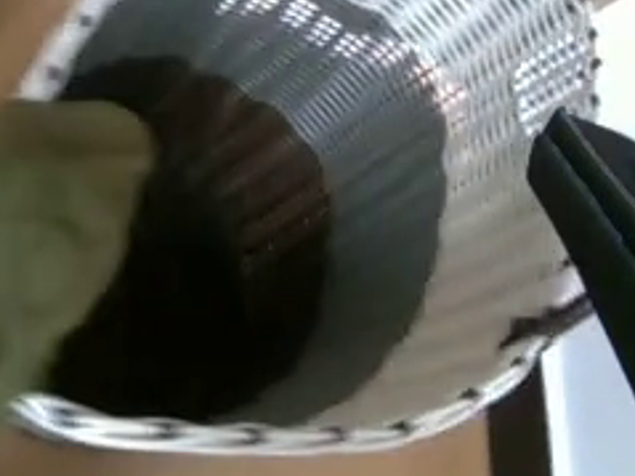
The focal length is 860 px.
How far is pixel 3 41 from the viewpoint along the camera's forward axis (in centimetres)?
83.3

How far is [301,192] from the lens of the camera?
81.3 cm

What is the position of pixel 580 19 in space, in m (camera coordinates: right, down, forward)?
(0.178, -0.151, 0.619)

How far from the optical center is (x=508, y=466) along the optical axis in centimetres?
99.0

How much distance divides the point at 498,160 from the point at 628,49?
396mm

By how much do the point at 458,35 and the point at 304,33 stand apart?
0.133m

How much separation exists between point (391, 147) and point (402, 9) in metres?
0.115

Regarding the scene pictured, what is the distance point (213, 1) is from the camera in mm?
704

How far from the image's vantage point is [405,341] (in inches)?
24.22

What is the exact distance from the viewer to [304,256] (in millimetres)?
810

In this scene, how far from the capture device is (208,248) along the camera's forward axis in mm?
843

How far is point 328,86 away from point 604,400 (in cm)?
42.7

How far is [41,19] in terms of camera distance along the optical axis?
870 millimetres

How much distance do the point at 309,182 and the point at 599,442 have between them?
39.1 centimetres

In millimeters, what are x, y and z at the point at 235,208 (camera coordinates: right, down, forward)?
(-82, -29, 841)

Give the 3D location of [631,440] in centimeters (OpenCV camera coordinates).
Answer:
(29.3, 19.1, 89.6)

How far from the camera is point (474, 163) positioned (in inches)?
26.47
